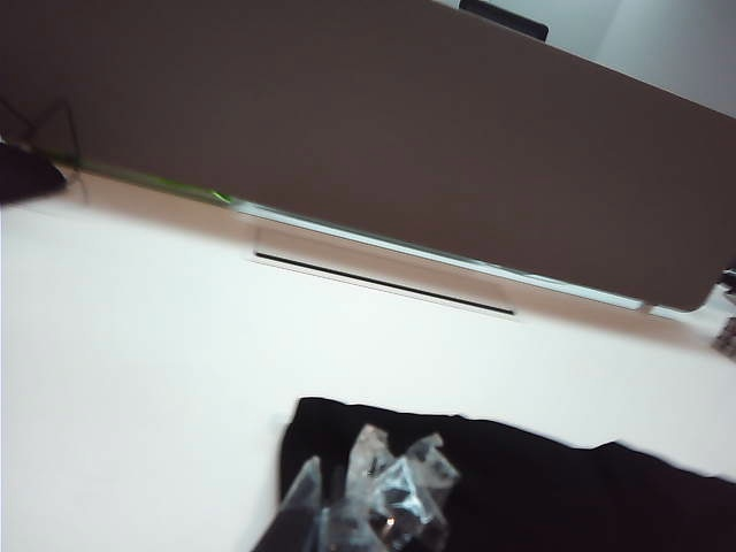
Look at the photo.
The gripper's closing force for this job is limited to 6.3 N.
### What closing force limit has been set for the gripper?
6.3 N

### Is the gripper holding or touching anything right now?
Unclear; its fingertips are over dark fabric

### Find the depth of the spot @ 552,495. Answer in m. Number only.
0.415

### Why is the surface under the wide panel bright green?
The surface under the panel is white, not bright green.

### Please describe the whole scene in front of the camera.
The view is tilted and looks across a bright white surface with dark fabric at the bottom, where a shiny, clear-looking gripper tip reaches in. A wide brownish-grey panel runs across the upper part of the picture. A thin dark line shows on the white surface below the panel, and a pale wall is visible at the top right.

